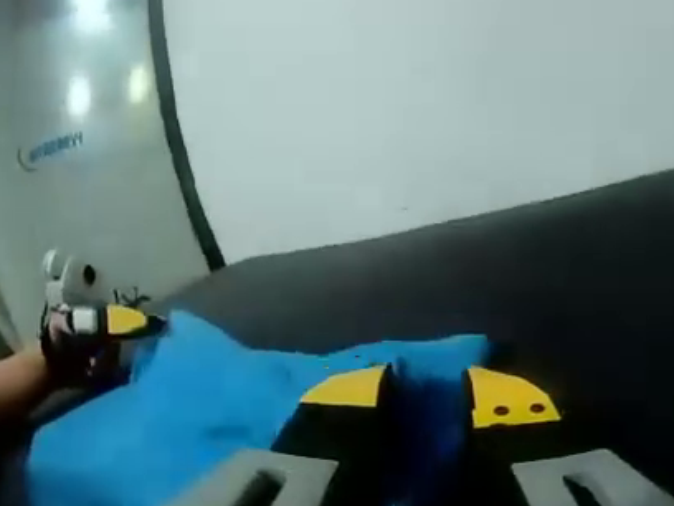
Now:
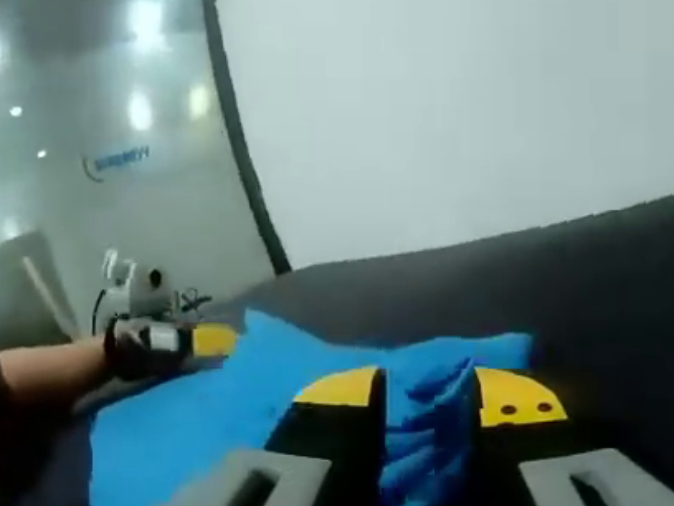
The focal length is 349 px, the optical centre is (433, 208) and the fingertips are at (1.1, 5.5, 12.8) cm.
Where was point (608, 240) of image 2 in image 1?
[560, 228]
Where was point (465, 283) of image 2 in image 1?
[407, 275]
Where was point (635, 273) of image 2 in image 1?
[598, 262]
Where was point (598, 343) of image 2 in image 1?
[571, 339]
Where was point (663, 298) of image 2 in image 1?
[636, 287]
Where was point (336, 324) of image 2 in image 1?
[271, 325]
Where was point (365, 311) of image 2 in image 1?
[302, 310]
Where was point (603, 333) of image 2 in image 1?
[575, 328]
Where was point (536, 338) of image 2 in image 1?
[496, 336]
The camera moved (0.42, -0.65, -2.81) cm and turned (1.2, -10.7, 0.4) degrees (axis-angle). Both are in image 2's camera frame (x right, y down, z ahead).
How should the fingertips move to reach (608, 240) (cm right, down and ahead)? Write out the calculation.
Same point in image 1: (560, 228)
Lens distortion: too large to triangulate
Depth by eye ≈ 30.5 cm
Right of the camera ≈ 16.9 cm
Down from the camera ≈ 3.1 cm
Offset = (right, down, depth) - fingertips = (16.9, 3.1, 30.5) - (1.1, 5.5, 12.8) = (15.8, -2.4, 17.7) cm
Between the fingers? no
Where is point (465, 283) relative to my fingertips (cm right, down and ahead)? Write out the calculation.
Same point in image 1: (407, 275)
Lens distortion: small
Corrected for the turn = (407, 275) rotated by (-1.2, 10.7, -0.4) degrees = (473, 283)
Parallax in x = 473 - 465 = 8 px, too small to triangulate
Depth by eye ≈ 34.9 cm
Right of the camera = (x - centre x) · depth / focal length = (465 - 433) · 34.9 / 349 = 3.2 cm
Down from the camera = (y - centre y) · depth / focal length = (283 - 208) · 34.9 / 349 = 7.5 cm
Offset = (right, down, depth) - fingertips = (3.2, 7.5, 34.9) - (1.1, 5.5, 12.8) = (2.1, 2.0, 22.1) cm
Between the fingers? no
